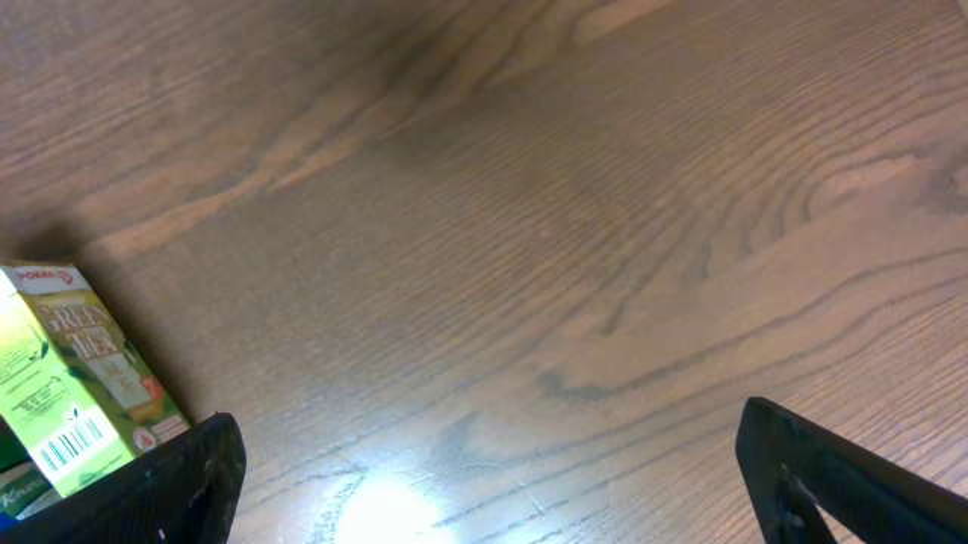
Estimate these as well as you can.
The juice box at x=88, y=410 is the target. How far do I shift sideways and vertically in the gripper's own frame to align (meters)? Go 0.190 meters to the left and 0.089 meters down.
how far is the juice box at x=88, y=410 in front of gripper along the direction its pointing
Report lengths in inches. About 4.4 inches, forward only.
